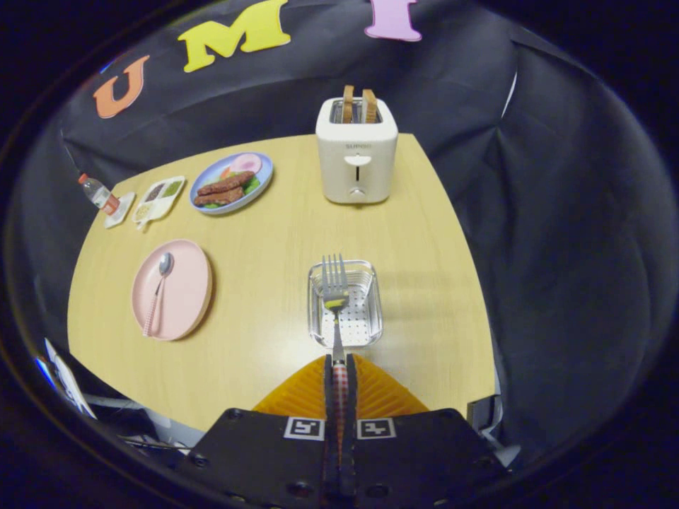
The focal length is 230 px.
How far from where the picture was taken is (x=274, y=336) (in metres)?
0.304

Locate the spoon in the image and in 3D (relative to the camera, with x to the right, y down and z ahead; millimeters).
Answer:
(157,291), at (-357, 79, 330)

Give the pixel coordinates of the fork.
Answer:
(335, 296)

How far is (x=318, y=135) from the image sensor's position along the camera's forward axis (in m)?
0.288

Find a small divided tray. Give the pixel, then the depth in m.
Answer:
(159, 198), 0.447 m

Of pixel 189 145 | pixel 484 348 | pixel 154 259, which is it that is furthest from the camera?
pixel 189 145

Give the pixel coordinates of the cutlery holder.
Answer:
[373, 311]

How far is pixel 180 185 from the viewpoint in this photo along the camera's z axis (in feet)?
1.523

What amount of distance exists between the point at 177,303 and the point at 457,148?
0.976 meters

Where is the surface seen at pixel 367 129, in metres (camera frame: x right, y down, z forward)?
(0.038, -0.208, 0.282)

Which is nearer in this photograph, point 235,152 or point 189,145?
point 235,152

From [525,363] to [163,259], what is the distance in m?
1.094

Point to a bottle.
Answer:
(98,193)

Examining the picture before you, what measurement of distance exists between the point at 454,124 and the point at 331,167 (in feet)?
1.936

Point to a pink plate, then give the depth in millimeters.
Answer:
(187, 294), 333 millimeters

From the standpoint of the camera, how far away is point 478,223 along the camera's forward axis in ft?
2.648

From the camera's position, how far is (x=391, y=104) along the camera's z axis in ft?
1.817

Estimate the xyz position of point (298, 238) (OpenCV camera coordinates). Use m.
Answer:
(-0.072, -0.032, 0.390)

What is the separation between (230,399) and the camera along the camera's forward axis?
0.816 ft

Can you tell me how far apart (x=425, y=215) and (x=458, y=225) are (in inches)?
2.75

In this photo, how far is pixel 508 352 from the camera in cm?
61.0

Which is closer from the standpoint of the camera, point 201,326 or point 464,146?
point 201,326

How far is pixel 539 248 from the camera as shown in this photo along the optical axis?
0.501m
